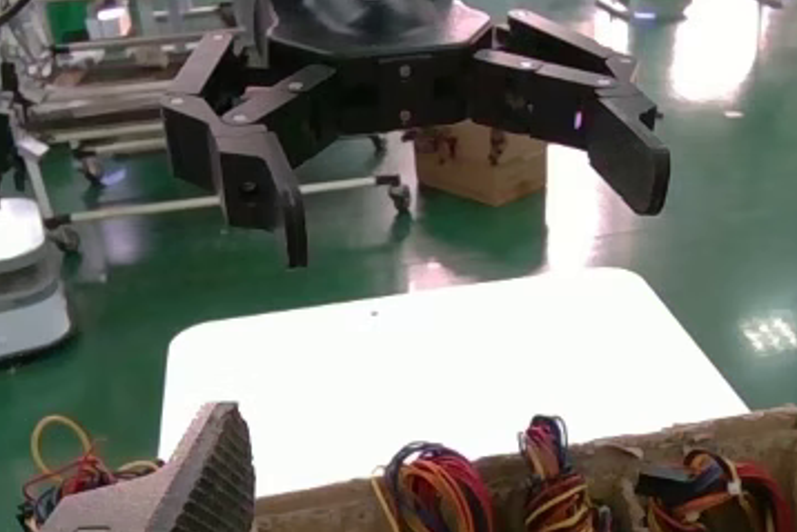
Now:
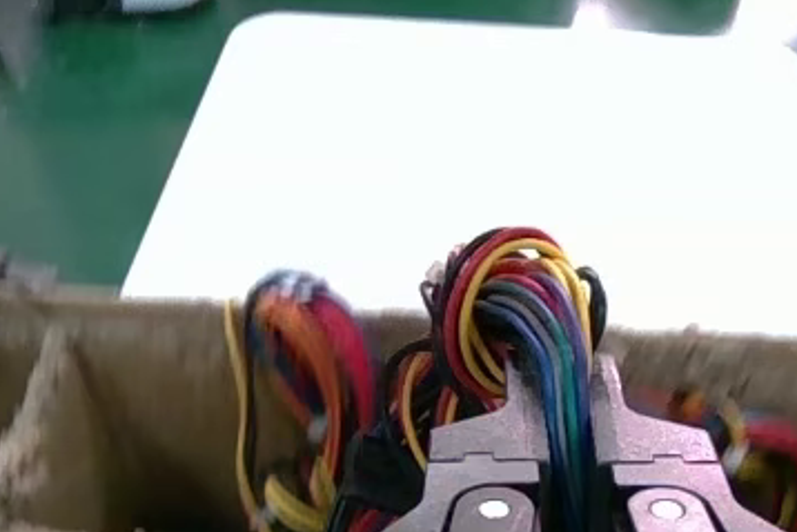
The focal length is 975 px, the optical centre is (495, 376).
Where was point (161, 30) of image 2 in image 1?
[35, 370]
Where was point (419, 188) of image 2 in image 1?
[372, 427]
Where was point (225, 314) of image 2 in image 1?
[373, 485]
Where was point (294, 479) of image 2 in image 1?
out of view
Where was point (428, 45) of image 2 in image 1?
[339, 318]
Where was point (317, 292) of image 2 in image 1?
[436, 449]
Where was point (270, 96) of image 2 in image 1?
[220, 384]
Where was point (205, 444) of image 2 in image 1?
out of view
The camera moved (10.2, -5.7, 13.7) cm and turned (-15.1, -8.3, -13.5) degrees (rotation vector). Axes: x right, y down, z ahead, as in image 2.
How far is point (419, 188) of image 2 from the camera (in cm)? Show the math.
Same point in image 1: (372, 427)
Lens distortion: small
Without the rotation = (372, 427) rotated by (15.1, 8.3, 13.5) degrees = (534, 155)
Shift in x = 534 - 419 = 115 px
Pixels from centre = 534 - 495 = 39 px
Depth = (focal length * move right - pixels from centre * move ahead) / shift = (975 * 10.2 - 39 * 13.7) / 115 = (9945 - 534.3) / 115 = 9410.7 / 115 = 81.8 cm
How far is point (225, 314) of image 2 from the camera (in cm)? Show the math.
Same point in image 1: (373, 485)
Lens distortion: small
Without the rotation = (373, 485) rotated by (15.1, 8.3, 13.5) degrees = (522, 214)
Shift in x = 522 - 225 = 297 px
Pixels from centre = 522 - 495 = 27 px
Depth = (focal length * move right - pixels from centre * move ahead) / shift = (975 * 10.2 - 27 * 13.7) / 297 = (9945 - 369.9) / 297 = 9575.1 / 297 = 32.2 cm
